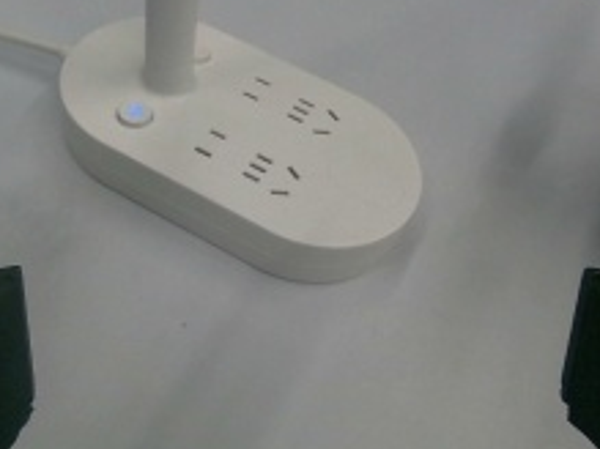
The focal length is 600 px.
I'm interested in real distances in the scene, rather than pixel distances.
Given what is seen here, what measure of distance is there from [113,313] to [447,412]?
14.5cm

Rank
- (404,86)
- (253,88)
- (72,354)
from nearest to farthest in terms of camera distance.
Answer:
(72,354), (253,88), (404,86)

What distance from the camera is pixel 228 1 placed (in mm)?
374

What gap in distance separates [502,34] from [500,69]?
3.8cm

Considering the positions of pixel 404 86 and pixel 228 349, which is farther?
pixel 404 86

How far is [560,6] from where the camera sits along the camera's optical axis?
44.5cm

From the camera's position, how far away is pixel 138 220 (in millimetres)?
268

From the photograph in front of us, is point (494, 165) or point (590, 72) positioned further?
point (590, 72)

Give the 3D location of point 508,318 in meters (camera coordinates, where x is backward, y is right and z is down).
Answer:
(-0.282, 0.095, 0.044)

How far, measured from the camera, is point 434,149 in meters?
0.336

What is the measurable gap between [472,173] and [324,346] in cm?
13.7

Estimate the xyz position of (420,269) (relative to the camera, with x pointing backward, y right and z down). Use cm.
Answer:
(-28.7, 5.6, 2.2)

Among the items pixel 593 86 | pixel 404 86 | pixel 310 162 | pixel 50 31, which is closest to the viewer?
pixel 310 162

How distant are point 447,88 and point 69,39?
0.222 m

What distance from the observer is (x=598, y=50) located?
1.389ft

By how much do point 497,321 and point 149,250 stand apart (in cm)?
16.2

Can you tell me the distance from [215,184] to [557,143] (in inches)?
8.48

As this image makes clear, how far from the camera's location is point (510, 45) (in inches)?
16.04

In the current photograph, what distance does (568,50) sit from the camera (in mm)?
416

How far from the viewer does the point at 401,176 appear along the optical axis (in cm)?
27.7

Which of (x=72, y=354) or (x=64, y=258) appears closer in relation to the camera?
(x=72, y=354)

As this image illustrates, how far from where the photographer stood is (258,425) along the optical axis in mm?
228

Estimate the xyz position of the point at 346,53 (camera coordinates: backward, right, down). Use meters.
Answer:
(-0.369, 0.027, -0.103)
